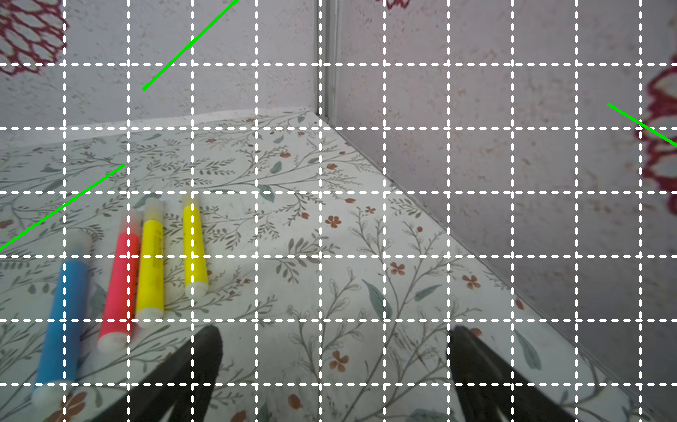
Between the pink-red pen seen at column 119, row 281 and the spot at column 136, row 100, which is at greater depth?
The spot at column 136, row 100.
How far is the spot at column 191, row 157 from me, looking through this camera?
13.2 inches.
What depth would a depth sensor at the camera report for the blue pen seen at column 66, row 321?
6.1 inches.
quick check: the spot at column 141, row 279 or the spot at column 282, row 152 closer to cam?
The spot at column 141, row 279.
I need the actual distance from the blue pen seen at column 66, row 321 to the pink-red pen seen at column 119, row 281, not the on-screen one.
1.2 inches.
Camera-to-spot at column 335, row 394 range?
5.5 inches.
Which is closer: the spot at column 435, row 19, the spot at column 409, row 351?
The spot at column 409, row 351.
